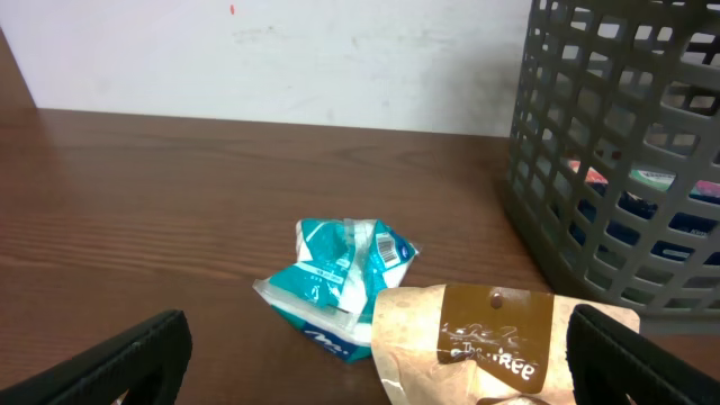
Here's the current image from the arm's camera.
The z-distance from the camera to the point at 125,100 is 613 mm.
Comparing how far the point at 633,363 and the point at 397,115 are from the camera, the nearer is the point at 633,363.
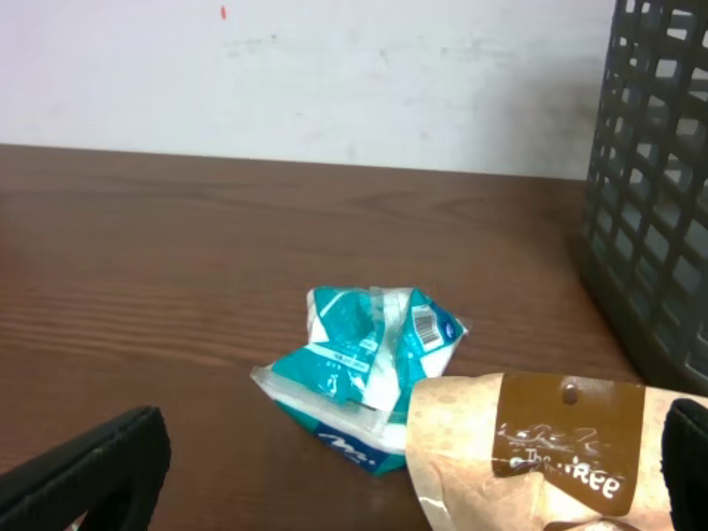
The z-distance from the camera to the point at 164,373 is 322 mm.
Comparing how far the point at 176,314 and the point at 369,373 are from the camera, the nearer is the point at 369,373.
